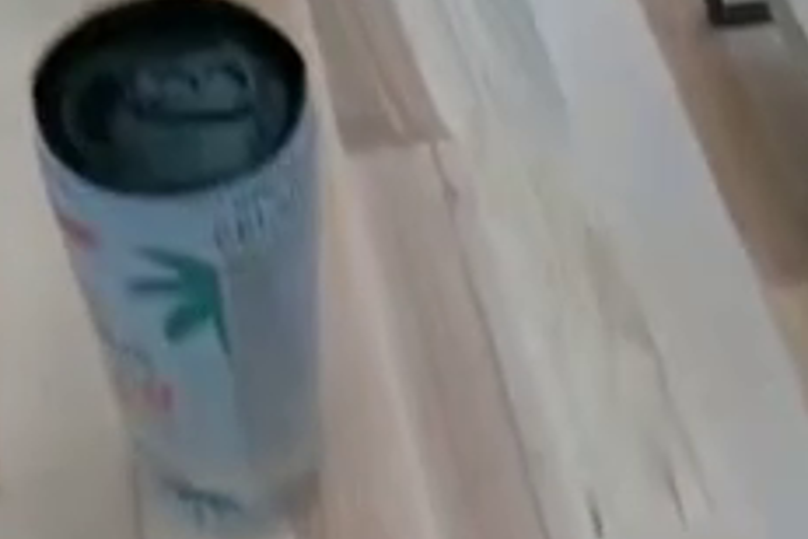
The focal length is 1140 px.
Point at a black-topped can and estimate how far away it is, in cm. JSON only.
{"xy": [169, 78], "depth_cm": 22.6}
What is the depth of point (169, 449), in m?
0.300
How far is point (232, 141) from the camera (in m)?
0.219
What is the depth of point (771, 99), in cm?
43.5
